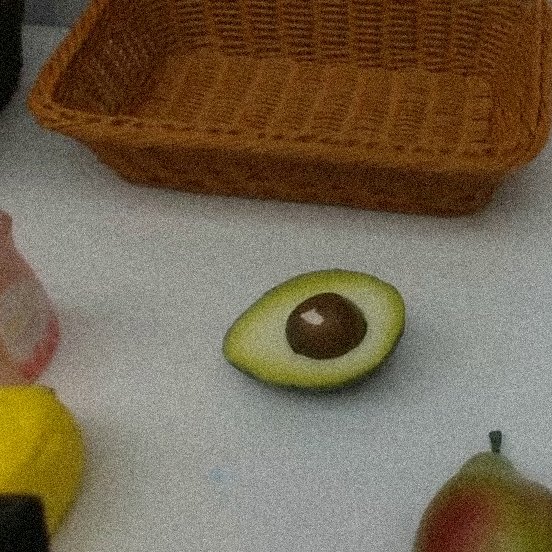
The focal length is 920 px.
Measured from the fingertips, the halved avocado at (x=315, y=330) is 0.33 metres away.
